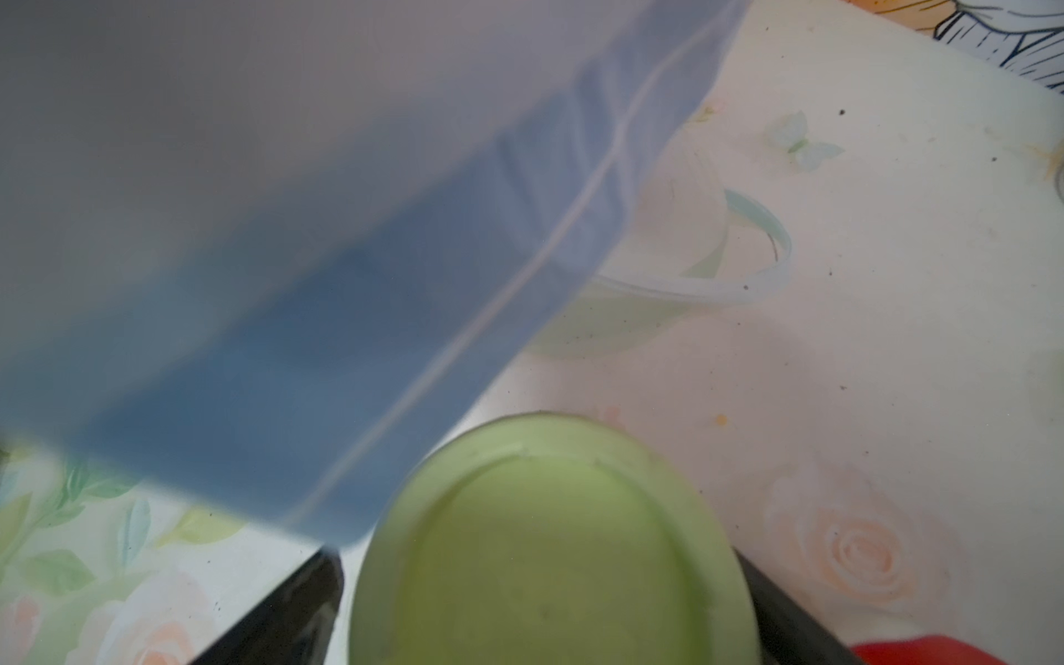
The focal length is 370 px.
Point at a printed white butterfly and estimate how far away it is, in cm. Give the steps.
Position in the image: (811, 153)
Edges: (781, 121), (823, 160)
Apparent span = √((823 − 781)² + (160 − 121)²) = 57 px
Real span ≈ 3.7 cm
Depth = focal length × real span / apparent span = 370 × 3.7 / 57 = 24.0 cm
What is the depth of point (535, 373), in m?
0.22
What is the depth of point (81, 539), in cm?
21.3
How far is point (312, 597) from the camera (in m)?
0.08
